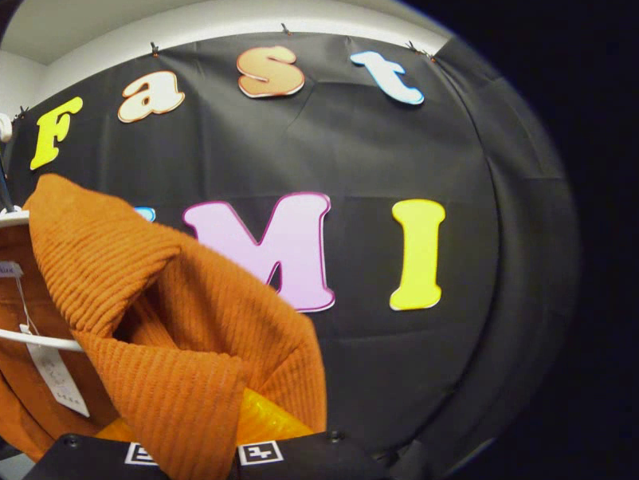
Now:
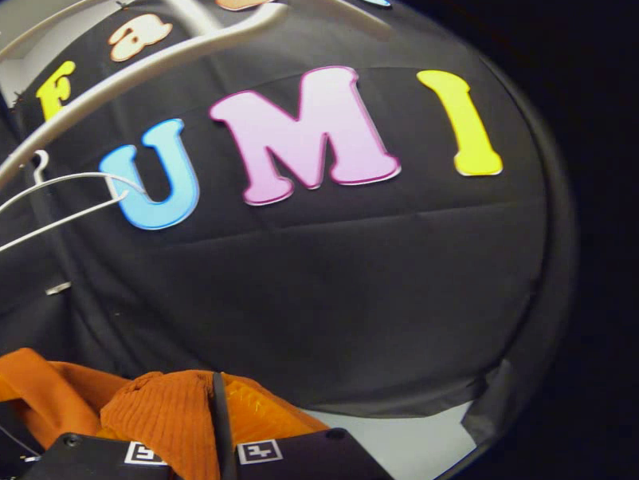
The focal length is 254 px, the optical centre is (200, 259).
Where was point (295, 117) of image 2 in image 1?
[257, 241]
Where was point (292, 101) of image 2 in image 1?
[260, 225]
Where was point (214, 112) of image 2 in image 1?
[187, 215]
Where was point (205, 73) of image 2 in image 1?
[193, 169]
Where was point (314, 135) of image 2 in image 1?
[268, 262]
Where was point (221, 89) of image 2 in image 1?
[202, 192]
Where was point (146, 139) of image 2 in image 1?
hidden
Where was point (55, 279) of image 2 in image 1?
hidden
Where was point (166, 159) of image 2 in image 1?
hidden
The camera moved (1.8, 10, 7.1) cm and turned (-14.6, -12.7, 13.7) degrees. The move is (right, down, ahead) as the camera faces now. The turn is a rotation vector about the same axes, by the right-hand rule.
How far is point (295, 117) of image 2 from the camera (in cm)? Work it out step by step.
In image 1: (257, 241)
Lens distortion: too large to triangulate
Depth by eye ≈ 40.6 cm
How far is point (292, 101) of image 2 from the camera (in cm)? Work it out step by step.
In image 1: (260, 225)
Lens distortion: too large to triangulate
Depth by eye ≈ 39.2 cm
